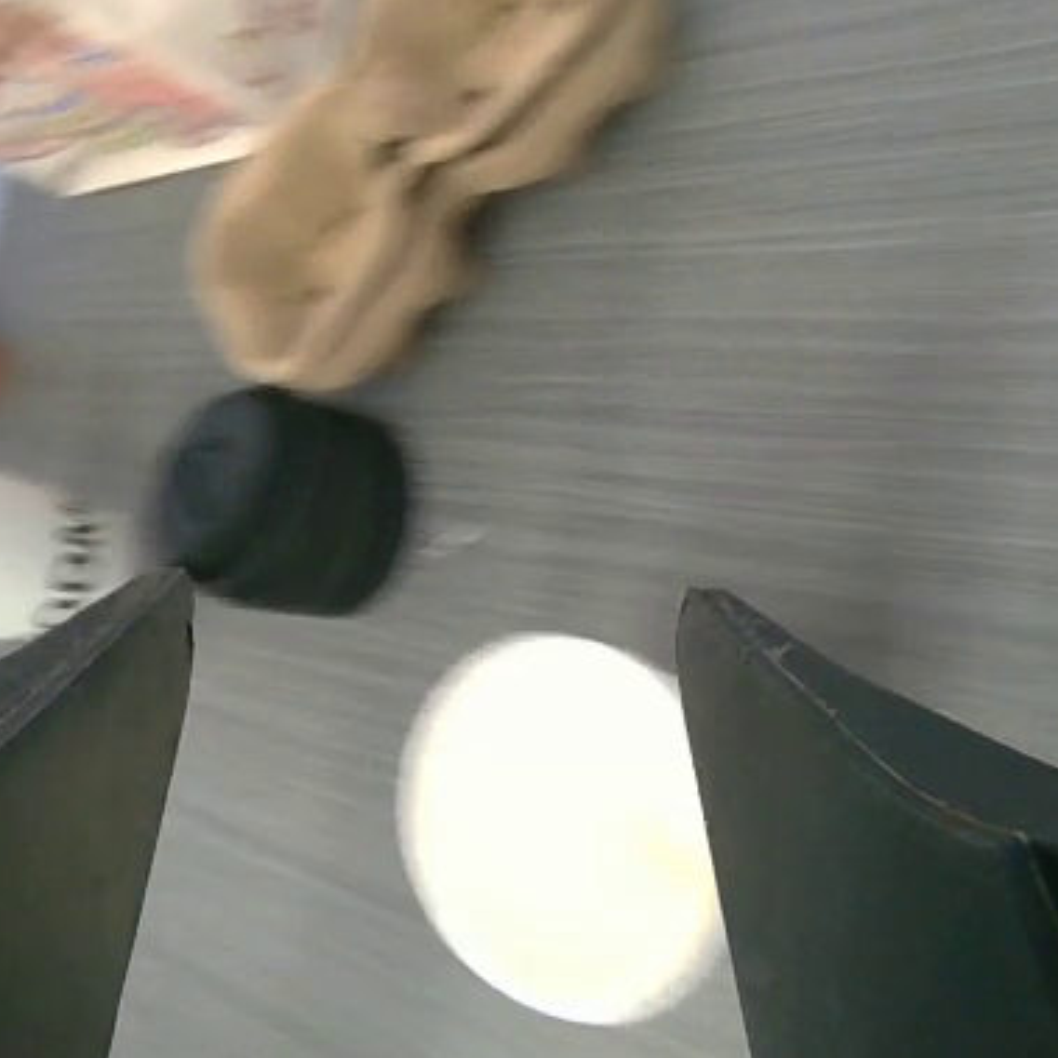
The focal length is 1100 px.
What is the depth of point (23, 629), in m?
0.487
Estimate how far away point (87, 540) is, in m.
0.520
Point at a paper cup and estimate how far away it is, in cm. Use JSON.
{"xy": [548, 805], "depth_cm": 29.3}
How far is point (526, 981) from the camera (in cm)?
25.7
